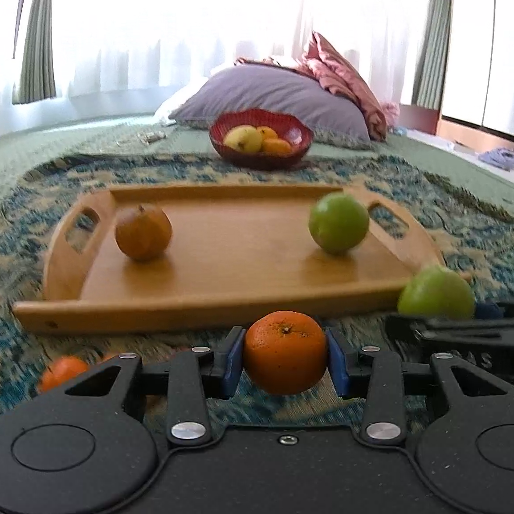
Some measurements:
Between the green apple @ (337,219) and the larger orange @ (285,346), the nearer to the camera turns out to be the larger orange.
Width-wise, the green apple @ (337,219) comes in at 5.4 cm.
The z-distance from the camera to the wooden tray @ (241,257) is 30.3 cm.
